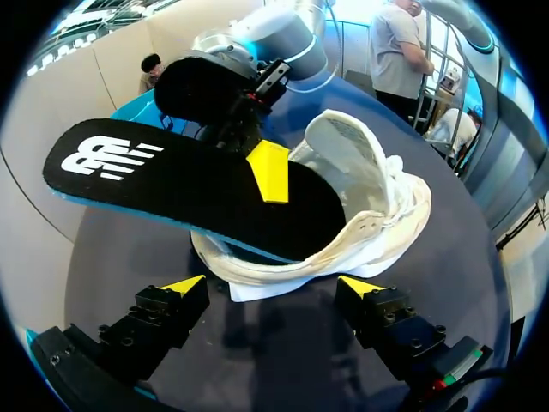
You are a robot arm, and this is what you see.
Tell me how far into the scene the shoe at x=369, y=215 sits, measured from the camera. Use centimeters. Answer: 11 cm
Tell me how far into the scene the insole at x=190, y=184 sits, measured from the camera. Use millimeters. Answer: 87 mm
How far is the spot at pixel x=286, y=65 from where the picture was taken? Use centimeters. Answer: 11 cm
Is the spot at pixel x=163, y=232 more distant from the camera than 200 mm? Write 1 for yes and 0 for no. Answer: 1
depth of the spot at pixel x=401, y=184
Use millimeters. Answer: 140 mm
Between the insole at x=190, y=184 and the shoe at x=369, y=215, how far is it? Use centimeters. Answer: 11 cm
